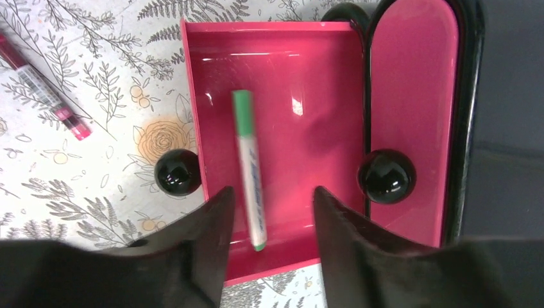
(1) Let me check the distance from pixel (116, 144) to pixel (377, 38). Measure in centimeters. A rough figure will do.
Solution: roughly 21 centimeters
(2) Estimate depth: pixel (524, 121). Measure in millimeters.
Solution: Maybe 304 millimeters.
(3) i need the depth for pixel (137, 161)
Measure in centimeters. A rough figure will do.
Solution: I'd estimate 24 centimeters.
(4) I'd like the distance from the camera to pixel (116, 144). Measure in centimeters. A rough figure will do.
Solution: About 23 centimeters from the camera.
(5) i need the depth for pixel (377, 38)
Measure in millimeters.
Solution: Roughly 152 millimeters.
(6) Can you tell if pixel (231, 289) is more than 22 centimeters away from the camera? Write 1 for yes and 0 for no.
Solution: 1
